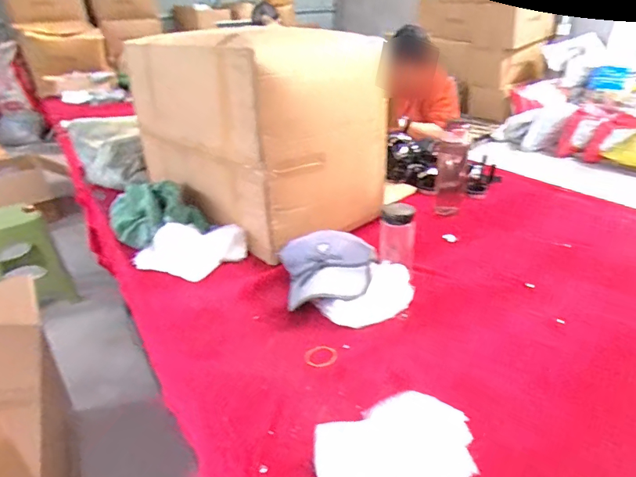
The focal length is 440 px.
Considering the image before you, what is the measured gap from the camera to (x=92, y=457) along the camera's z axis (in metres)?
1.577

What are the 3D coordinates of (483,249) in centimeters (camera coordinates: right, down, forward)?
(40.8, 2.6, 105.7)

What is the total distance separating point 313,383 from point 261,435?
0.119 m

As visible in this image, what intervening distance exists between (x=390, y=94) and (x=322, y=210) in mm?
1235

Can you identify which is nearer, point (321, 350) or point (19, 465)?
point (321, 350)

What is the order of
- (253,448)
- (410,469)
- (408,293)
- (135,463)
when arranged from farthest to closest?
(135,463) > (408,293) > (253,448) > (410,469)

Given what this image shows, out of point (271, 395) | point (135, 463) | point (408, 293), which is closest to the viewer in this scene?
point (271, 395)

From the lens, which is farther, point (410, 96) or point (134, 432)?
point (410, 96)

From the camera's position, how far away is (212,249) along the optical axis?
1.060 meters

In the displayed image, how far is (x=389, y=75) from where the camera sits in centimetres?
199.9

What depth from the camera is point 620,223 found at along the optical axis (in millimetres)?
1228

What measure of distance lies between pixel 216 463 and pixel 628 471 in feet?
1.744

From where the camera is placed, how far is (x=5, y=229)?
2.110m

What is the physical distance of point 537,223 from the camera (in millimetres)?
1229

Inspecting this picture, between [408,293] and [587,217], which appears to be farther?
[587,217]

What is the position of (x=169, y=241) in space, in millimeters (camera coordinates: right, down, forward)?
(-360, 7, 1075)

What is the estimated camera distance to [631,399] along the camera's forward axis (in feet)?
2.057

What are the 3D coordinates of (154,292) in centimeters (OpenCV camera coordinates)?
(-37.3, 12.4, 101.4)

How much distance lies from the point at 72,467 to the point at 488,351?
101.6cm

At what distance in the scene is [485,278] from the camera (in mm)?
938

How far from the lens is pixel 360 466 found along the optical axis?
538 millimetres

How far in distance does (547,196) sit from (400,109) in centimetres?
87.3

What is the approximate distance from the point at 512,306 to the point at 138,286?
84.5 cm
